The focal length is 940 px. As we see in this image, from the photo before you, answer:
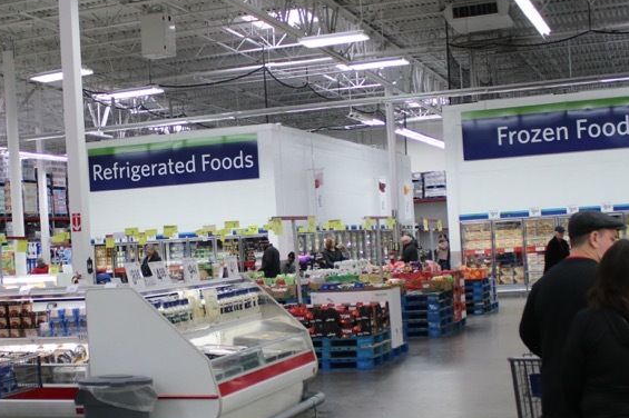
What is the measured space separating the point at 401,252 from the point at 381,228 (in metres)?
4.66

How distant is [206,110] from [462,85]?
10557mm

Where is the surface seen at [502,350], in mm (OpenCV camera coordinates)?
(2630, 2008, 13448)

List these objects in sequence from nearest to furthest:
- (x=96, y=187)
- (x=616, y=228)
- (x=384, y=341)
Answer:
(x=616, y=228)
(x=384, y=341)
(x=96, y=187)

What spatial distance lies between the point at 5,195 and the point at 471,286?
31.9 ft

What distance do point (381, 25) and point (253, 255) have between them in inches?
256

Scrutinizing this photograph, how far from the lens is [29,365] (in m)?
7.68

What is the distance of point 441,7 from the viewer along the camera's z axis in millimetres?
22256

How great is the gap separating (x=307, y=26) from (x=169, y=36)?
5406mm

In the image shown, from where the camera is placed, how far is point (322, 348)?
1242 cm

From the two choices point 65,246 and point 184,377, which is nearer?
point 184,377

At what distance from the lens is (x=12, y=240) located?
15321mm

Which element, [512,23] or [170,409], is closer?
[170,409]

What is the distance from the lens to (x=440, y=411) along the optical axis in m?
9.00

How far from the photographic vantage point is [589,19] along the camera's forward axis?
20.3m

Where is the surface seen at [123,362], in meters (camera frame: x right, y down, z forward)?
(-1.54, 1.24, 7.41)

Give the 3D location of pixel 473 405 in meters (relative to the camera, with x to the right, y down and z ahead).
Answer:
(1.55, 1.93, 9.31)

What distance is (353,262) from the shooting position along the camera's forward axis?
16.8m

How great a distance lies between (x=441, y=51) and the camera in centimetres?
2722

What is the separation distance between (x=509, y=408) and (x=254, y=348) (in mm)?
2622

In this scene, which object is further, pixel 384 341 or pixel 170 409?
pixel 384 341

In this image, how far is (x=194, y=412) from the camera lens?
23.6ft

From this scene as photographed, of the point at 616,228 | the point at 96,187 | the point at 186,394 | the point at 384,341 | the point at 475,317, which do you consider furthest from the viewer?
the point at 96,187
